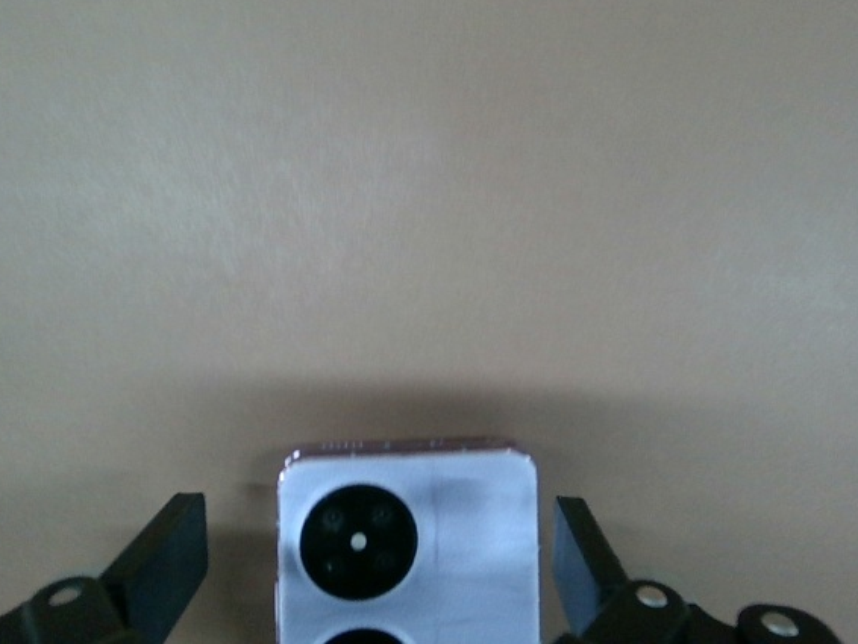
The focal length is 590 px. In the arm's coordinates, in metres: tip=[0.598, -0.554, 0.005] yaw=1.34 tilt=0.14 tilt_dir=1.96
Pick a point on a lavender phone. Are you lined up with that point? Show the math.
Lavender phone: pixel (411, 544)
Going straight down, the gripper lands at: (381, 508)
Gap right in the picture ≈ 0.006 m
Gap up in the picture ≈ 0.000 m
Picture right, in the arm's axes = (cos(yaw), sin(yaw)) = (cos(1.34), sin(1.34)) = (0.229, 0.973)
Picture up, in the arm's axes = (-sin(yaw), cos(yaw)) = (-0.973, 0.229)
Move = gap right · picture right + gap up · picture up = 0.006 · (0.229, 0.973) + 0.000 · (-0.973, 0.229) = (0.001, 0.006) m
New position = tip + move = (0.598, -0.554) + (0.001, 0.006) = (0.599, -0.548) m
Length of the move = √(0.001² + 0.006²) = 0.006 m
Lined up (within 0.02 m)? 0.006 < 0.02, so yes
